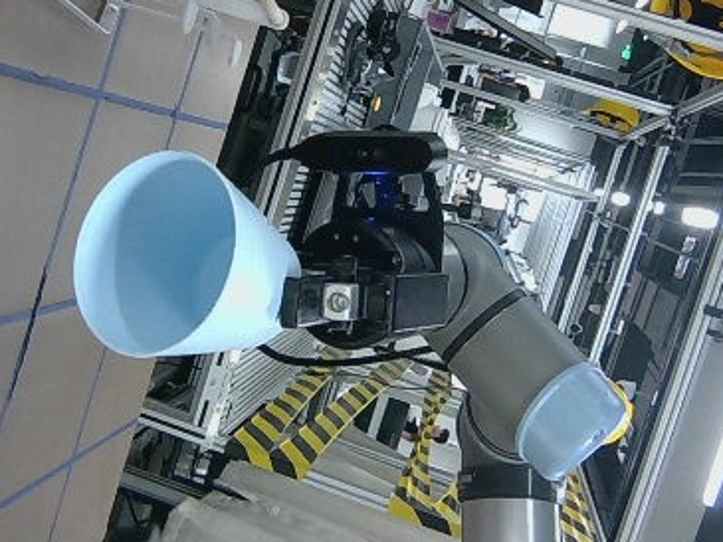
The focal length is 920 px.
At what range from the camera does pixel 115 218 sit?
0.356 metres

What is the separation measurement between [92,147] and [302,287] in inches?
25.41

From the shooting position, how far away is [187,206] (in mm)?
372

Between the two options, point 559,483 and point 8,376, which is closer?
point 559,483

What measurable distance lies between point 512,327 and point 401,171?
0.143m

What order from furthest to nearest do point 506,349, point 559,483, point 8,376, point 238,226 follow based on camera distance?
point 8,376
point 559,483
point 506,349
point 238,226

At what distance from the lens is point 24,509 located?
1133 mm

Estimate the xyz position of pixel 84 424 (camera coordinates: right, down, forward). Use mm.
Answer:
(-367, 203, 1235)

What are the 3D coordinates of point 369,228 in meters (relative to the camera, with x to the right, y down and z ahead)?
(0.004, -0.023, 0.500)

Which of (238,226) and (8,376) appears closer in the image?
(238,226)

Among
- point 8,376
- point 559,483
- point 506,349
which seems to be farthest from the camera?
point 8,376

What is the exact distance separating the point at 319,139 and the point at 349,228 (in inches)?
2.63

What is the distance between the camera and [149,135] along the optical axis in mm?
1117

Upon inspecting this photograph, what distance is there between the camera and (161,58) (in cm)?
106.9

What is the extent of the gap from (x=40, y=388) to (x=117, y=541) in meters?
0.973

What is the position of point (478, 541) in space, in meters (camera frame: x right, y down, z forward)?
(0.083, 0.191, 0.665)

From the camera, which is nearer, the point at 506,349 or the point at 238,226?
the point at 238,226

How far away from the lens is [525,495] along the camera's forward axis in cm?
65.3

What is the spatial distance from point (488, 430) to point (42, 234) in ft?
1.751

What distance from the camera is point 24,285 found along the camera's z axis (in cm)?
93.2

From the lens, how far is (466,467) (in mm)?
679

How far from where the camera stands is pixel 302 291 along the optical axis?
39.9cm

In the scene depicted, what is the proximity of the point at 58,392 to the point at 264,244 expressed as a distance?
828mm
